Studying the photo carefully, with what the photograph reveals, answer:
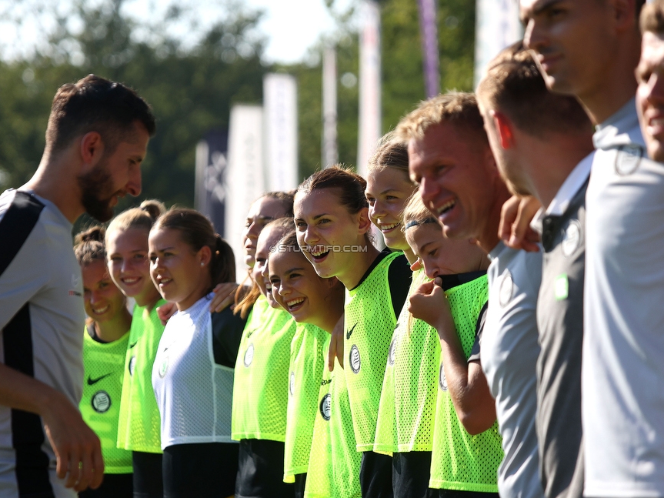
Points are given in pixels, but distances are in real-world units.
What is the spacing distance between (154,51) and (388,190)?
54215 mm

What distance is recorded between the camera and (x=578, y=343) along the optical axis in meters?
2.30

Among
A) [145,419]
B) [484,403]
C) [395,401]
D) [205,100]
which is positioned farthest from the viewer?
[205,100]

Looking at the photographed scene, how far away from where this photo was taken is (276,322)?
5488mm

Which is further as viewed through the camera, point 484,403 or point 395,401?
point 395,401

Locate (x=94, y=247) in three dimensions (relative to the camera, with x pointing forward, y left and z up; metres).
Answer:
(7.28, 1.92, 0.01)

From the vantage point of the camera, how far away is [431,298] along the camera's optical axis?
11.9 feet

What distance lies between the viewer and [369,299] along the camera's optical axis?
15.1ft

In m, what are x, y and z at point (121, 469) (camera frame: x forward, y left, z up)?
(6.61, 1.54, -1.61)

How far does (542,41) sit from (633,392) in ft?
3.20

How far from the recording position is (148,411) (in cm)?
613

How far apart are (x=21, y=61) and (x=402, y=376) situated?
171 ft

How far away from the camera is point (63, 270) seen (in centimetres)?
357

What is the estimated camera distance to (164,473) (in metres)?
5.65

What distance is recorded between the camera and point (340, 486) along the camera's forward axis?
4529 millimetres

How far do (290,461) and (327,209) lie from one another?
1370 millimetres

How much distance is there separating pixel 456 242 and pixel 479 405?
895 mm

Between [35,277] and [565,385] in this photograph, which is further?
[35,277]

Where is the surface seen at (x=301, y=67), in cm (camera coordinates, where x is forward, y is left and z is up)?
(6535, 216, 1309)

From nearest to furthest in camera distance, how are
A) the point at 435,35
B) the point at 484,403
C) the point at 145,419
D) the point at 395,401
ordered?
the point at 484,403, the point at 395,401, the point at 145,419, the point at 435,35

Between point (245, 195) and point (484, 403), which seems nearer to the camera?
point (484, 403)

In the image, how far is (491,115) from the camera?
8.61 ft

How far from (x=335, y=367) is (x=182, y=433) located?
1357 millimetres
